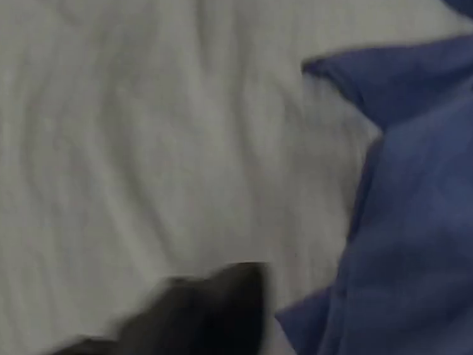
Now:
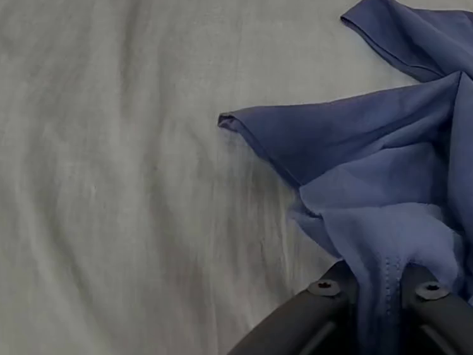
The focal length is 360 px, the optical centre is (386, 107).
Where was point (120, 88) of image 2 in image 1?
[196, 45]
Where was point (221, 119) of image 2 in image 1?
[308, 65]
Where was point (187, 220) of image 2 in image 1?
[277, 163]
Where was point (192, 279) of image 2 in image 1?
[285, 221]
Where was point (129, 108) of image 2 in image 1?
[207, 63]
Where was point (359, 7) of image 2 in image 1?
out of view
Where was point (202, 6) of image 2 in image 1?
out of view
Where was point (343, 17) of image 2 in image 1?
out of view
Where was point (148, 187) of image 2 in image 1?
[233, 135]
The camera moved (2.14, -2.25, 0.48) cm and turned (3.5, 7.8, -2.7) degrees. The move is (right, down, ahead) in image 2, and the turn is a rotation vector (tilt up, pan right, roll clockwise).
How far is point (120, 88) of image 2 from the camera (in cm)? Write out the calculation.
Match in image 1: (196, 45)
Lens distortion: too large to triangulate
Depth ~ 19.3 cm
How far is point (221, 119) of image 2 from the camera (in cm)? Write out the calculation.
Match in image 1: (308, 65)
Lens distortion: too large to triangulate
Depth ~ 20.0 cm
